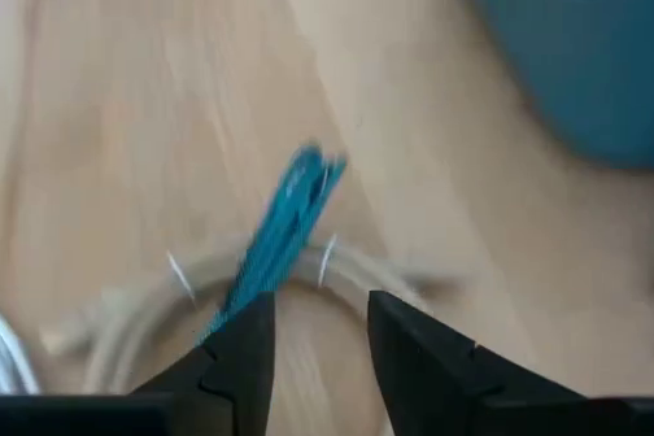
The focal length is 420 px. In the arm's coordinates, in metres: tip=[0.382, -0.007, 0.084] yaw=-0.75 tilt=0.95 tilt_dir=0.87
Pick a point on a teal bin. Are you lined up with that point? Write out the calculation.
Teal bin: pixel (598, 52)
Spot straight below the gripper: (319, 385)
Gap right in the image ~ 0.130 m
Gap up in the image ~ 0.126 m
Image right, in the arm's axes = (cos(yaw), sin(yaw)) = (cos(-0.75), sin(-0.75)) = (0.732, -0.682)
Image up, in the arm's axes = (-sin(yaw), cos(yaw)) = (0.682, 0.732)
Move = gap right * image right + gap up * image up = 0.130 * (0.732, -0.682) + 0.126 * (0.682, 0.732) = (0.181, 0.004) m
Target = tip + move = (0.382, -0.007) + (0.181, 0.004) = (0.563, -0.003) m
Distance to move = sqrt(0.181**2 + 0.004**2) = 0.181 m
Lined up (within 0.02 m)? 0.181 >= 0.02, so no
